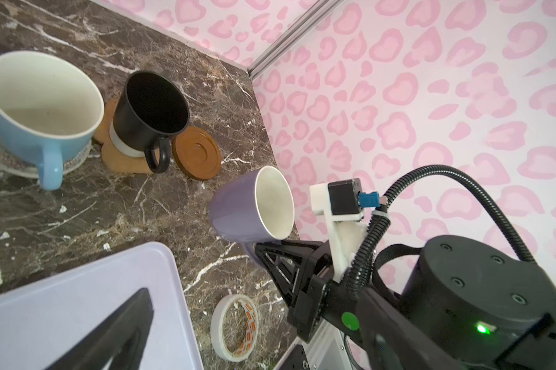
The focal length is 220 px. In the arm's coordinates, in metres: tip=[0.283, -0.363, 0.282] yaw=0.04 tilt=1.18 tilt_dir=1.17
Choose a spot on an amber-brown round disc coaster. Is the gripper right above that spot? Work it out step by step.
Amber-brown round disc coaster: pixel (198, 152)
Going straight down, the gripper lands at: (85, 310)
Offset right in the picture ≈ 0.109 m
Offset up in the picture ≈ 0.264 m
Picture right, in the arm's axes = (cos(yaw), sin(yaw)) = (cos(0.04), sin(0.04)) = (0.999, 0.040)
Picture up, in the arm's axes = (-sin(yaw), cos(yaw)) = (-0.040, 0.999)
Move = offset right × picture right + offset up × picture up = 0.109 × (0.999, 0.040) + 0.264 × (-0.040, 0.999) = (0.098, 0.268) m
Goal = tip + move = (0.283, -0.363) + (0.098, 0.268) = (0.381, -0.095) m
Length of the move = √(0.098² + 0.268²) = 0.285 m
Lined up (within 0.02 m)? 0.285 ≥ 0.02, so no
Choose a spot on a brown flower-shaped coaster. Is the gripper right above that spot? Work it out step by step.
Brown flower-shaped coaster: pixel (120, 162)
Going straight down, the gripper lands at: (85, 310)
Offset right in the picture ≈ -0.017 m (as if seen from straight overhead; perspective puts the point's pixel right of the landing spot)
Offset up in the picture ≈ 0.185 m
Picture right, in the arm's axes = (cos(yaw), sin(yaw)) = (cos(0.04), sin(0.04)) = (0.999, 0.040)
Picture up, in the arm's axes = (-sin(yaw), cos(yaw)) = (-0.040, 0.999)
Move = offset right × picture right + offset up × picture up = -0.017 × (0.999, 0.040) + 0.185 × (-0.040, 0.999) = (-0.024, 0.184) m
Goal = tip + move = (0.283, -0.363) + (-0.024, 0.184) = (0.259, -0.179) m
Length of the move = √((-0.024)² + 0.184²) = 0.186 m
Lined up (within 0.02 m)? 0.186 ≥ 0.02, so no
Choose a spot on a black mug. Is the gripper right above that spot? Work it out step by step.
Black mug: pixel (150, 115)
Going straight down, the gripper lands at: (85, 310)
Offset right in the picture ≈ -0.004 m
Offset up in the picture ≈ 0.262 m
Picture right, in the arm's axes = (cos(yaw), sin(yaw)) = (cos(0.04), sin(0.04)) = (0.999, 0.040)
Picture up, in the arm's axes = (-sin(yaw), cos(yaw)) = (-0.040, 0.999)
Move = offset right × picture right + offset up × picture up = -0.004 × (0.999, 0.040) + 0.262 × (-0.040, 0.999) = (-0.014, 0.262) m
Goal = tip + move = (0.283, -0.363) + (-0.014, 0.262) = (0.269, -0.101) m
Length of the move = √((-0.014)² + 0.262²) = 0.262 m
Lined up (within 0.02 m)? 0.262 ≥ 0.02, so no
